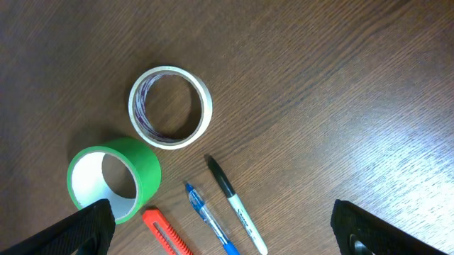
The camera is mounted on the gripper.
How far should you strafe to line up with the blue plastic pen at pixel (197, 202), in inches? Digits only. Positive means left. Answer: +1.3
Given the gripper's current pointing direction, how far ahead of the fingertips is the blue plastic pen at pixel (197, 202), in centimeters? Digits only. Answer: 14.4
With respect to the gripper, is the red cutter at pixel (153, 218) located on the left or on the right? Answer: left
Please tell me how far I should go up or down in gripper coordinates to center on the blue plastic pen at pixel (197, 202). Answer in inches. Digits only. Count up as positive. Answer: -5.1
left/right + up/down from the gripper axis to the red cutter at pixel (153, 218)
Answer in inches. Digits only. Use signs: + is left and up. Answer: (+3.6, -6.1)
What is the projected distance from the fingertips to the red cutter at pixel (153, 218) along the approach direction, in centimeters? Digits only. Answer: 14.2
